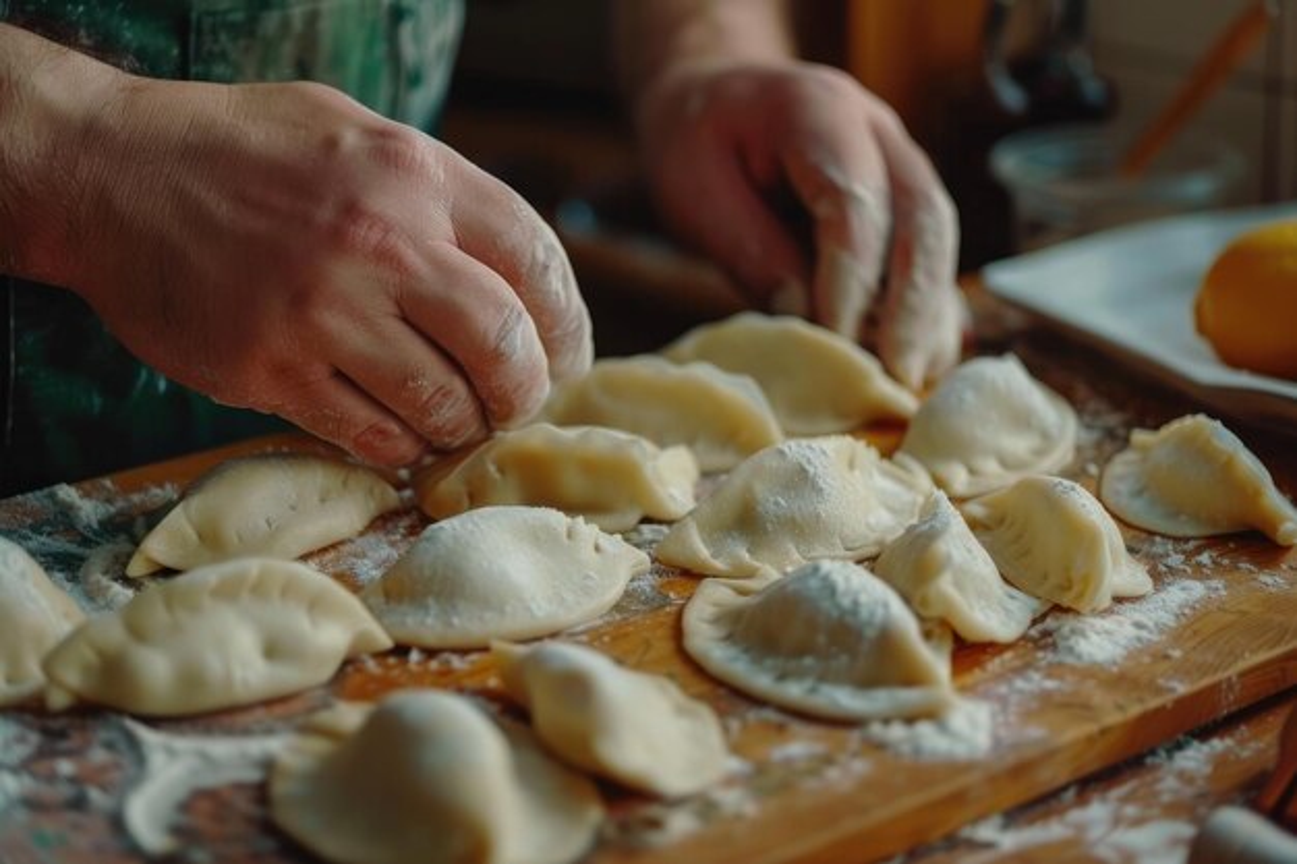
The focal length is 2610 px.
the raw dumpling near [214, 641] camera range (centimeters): 66.2
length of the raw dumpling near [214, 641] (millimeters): 83
